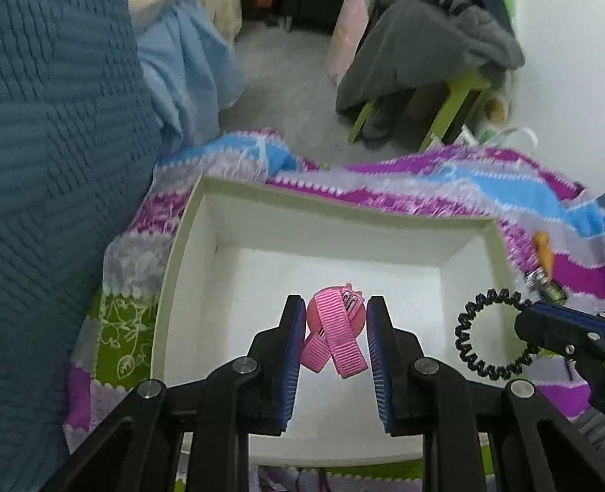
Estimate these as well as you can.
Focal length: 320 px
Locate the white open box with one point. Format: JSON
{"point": [197, 247]}
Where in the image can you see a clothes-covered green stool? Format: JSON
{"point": [449, 104]}
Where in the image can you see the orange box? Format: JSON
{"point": null}
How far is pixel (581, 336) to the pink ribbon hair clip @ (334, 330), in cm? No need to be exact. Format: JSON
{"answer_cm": 12}
